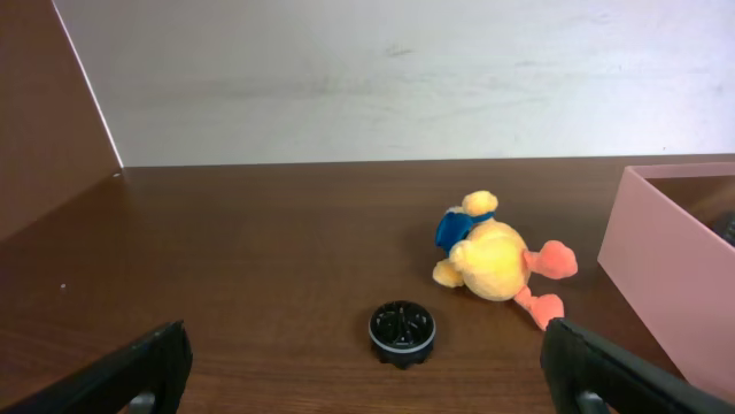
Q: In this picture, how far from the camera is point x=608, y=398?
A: Its depth is about 71 mm.
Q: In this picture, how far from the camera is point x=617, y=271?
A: Its depth is about 334 mm.
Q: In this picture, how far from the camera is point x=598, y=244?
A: Its depth is about 395 mm.
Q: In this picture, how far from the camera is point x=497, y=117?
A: Its depth is about 573 mm.
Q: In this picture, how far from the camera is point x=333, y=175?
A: Its depth is about 594 mm.
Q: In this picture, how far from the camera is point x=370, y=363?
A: Its depth is about 287 mm.
